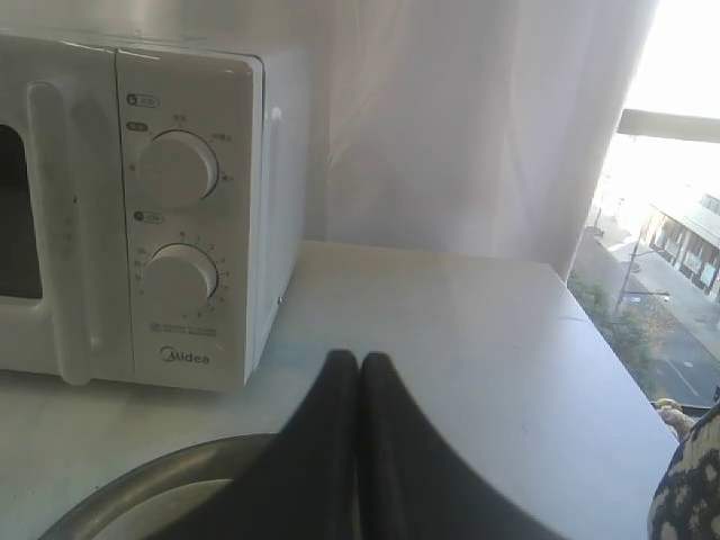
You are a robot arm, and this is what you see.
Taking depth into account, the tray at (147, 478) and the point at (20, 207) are 196 mm apart.
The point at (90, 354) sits 373 mm from the camera.
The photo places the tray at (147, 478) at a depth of 341 mm.
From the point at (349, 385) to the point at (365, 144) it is 690 mm.
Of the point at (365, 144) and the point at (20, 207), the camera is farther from the point at (365, 144).
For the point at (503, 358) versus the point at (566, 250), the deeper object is the point at (566, 250).
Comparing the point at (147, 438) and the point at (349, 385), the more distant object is the point at (147, 438).
